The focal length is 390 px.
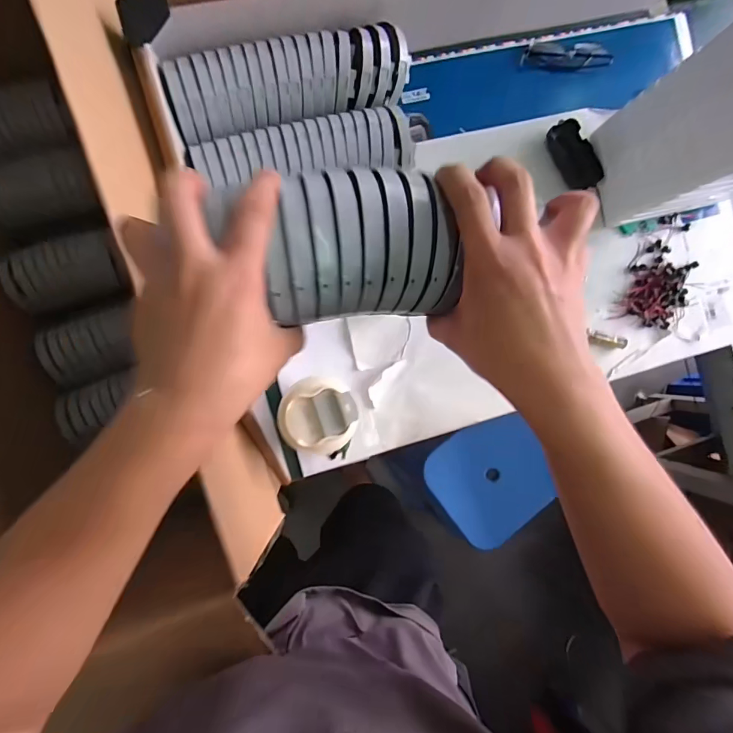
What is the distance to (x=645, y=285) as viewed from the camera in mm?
638

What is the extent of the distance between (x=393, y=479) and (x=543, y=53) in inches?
43.66

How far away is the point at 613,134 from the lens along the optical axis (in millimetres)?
579

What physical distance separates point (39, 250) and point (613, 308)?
0.926 metres

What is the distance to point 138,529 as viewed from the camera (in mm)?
227

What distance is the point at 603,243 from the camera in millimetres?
649

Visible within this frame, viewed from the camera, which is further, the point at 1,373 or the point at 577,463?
the point at 1,373

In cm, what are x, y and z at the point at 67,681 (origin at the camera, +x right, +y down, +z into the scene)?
(-18.8, 19.8, 24.5)

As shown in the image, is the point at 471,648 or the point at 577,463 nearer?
the point at 577,463

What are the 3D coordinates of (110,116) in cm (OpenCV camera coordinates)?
(-26.1, -25.5, 39.8)

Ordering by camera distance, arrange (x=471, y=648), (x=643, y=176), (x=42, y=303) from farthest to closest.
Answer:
(x=471, y=648) > (x=42, y=303) > (x=643, y=176)

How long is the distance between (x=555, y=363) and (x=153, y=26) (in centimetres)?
54.0

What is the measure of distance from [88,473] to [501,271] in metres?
0.264

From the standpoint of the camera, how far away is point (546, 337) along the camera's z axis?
22.6 centimetres

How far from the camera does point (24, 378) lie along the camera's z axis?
0.619 m

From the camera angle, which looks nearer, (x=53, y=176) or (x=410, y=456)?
(x=53, y=176)

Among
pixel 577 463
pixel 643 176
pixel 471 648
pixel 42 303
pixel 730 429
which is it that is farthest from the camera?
pixel 471 648

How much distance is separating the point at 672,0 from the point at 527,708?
1.680m

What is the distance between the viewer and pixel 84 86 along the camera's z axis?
37.7cm

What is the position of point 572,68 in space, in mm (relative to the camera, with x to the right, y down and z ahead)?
(338, -488, 639)

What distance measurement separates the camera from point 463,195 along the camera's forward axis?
0.238m

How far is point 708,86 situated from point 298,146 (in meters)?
0.480

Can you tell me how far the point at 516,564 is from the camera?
1.210m
